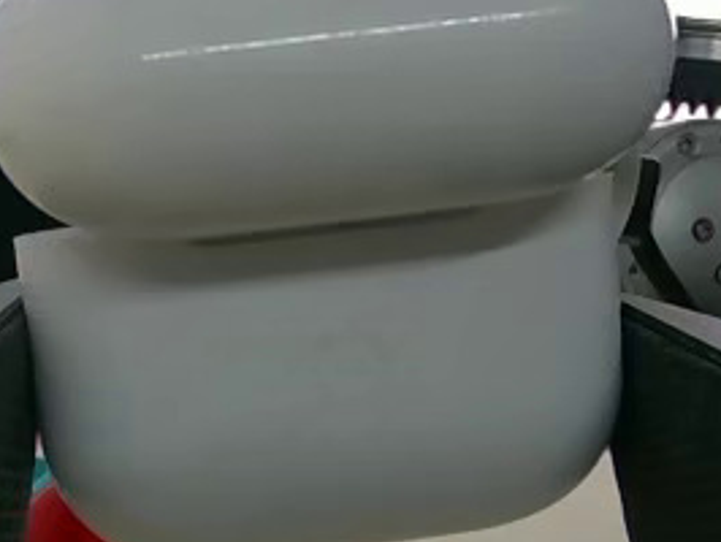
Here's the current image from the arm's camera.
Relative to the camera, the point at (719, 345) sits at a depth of 8.6 centimetres.
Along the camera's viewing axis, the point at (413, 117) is 7.9 centimetres out.
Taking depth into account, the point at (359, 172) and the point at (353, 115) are 0.4 centimetres apart.
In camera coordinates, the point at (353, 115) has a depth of 7.8 centimetres.
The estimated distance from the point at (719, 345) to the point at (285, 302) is 3.4 centimetres.
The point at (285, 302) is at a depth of 8.8 centimetres.
